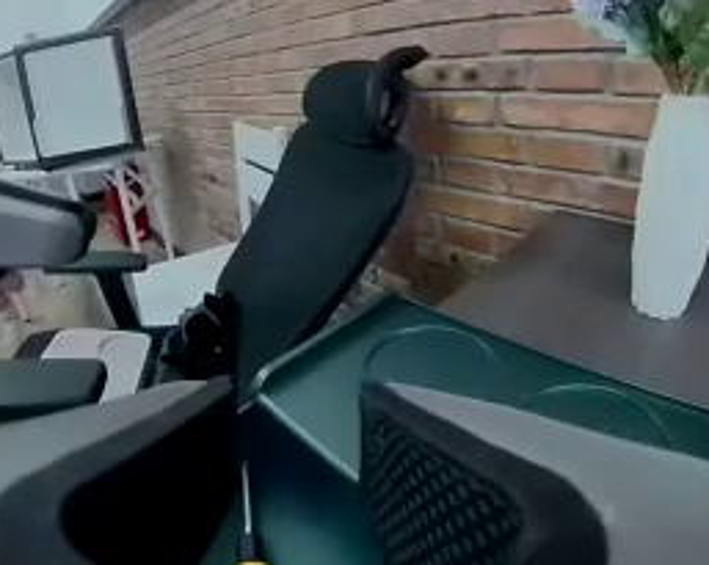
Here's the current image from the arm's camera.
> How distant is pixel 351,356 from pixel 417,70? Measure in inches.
~23.7in
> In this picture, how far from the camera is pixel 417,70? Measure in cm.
I'd say 69.1cm.
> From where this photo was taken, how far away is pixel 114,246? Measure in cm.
Looks like 233.5cm.
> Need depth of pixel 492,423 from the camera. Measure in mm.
I'd say 97mm.
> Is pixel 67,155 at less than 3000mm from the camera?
Yes.
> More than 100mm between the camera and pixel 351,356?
Yes.
